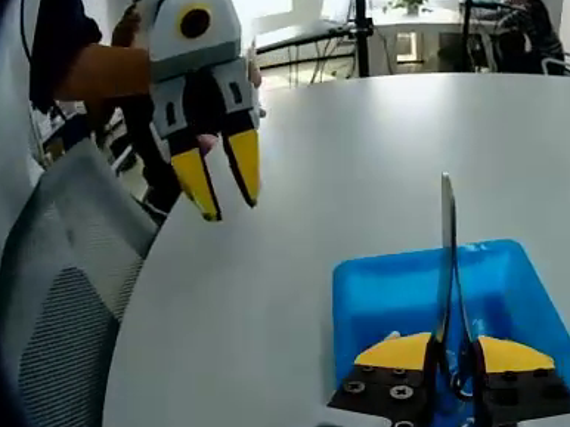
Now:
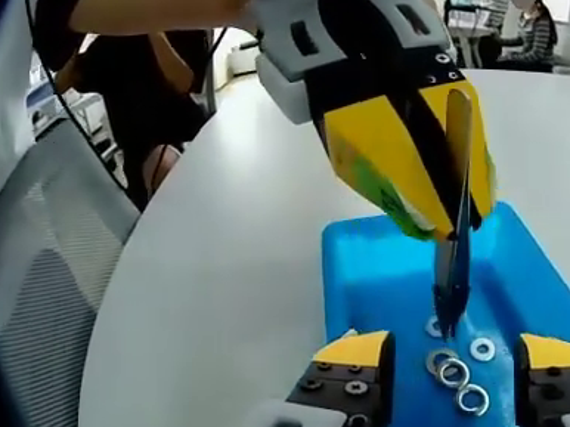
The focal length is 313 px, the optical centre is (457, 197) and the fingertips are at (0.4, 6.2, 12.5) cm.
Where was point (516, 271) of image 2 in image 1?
[520, 304]
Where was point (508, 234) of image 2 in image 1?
[515, 268]
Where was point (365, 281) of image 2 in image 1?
[374, 312]
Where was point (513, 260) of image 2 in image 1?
[519, 294]
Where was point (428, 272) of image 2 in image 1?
[434, 305]
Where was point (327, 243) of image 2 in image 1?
[338, 279]
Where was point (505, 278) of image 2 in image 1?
[512, 311]
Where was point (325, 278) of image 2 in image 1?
[335, 311]
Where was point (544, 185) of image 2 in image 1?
[557, 208]
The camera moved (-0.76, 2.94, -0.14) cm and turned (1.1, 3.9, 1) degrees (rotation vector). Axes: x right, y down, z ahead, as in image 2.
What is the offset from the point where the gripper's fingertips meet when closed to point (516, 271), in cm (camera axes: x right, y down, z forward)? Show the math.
In image 1: (520, 304)
Lens distortion: too large to triangulate
Depth ≈ 19.6 cm
Right of the camera ≈ 3.8 cm
Down from the camera ≈ 4.8 cm
Offset = (right, down, depth) − fingertips = (3.8, 4.8, 19.6) − (0.4, 6.2, 12.5) = (3.4, -1.4, 7.1) cm
Would closing now pinch that exact spot? no
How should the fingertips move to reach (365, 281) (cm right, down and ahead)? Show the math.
In image 1: (374, 312)
Lens distortion: too large to triangulate
Depth ≈ 20.0 cm
Right of the camera ≈ -6.2 cm
Down from the camera ≈ 5.7 cm
Offset = (right, down, depth) − fingertips = (-6.2, 5.7, 20.0) − (0.4, 6.2, 12.5) = (-6.6, -0.5, 7.5) cm
Would closing now pinch that exact spot? no
